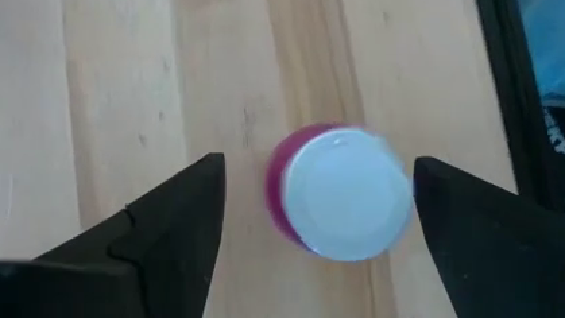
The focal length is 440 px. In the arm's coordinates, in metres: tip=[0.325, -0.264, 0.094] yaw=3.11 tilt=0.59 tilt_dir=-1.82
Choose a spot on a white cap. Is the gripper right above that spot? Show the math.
White cap: at (348, 194)
Where the gripper would land: (321, 173)
Error right in the image ≈ 0.001 m
Error up in the image ≈ -0.005 m
Image right, in the arm's axes = (cos(yaw), sin(yaw)) = (cos(3.11), sin(3.11)) = (-1.000, 0.032)
Image up, in the arm's axes = (-sin(yaw), cos(yaw)) = (-0.032, -1.000)
Move = error right × image right + error up × image up = 0.001 × (-1.000, 0.032) + (-0.005) × (-0.032, -1.000) = (-0.001, 0.005) m
Goal = tip + move = (0.325, -0.264) + (-0.001, 0.005) = (0.324, -0.259) m
Length of the move = √((-0.001)² + 0.005²) = 0.005 m
Lined up (within 0.02 m)? 0.005 < 0.02, so yes
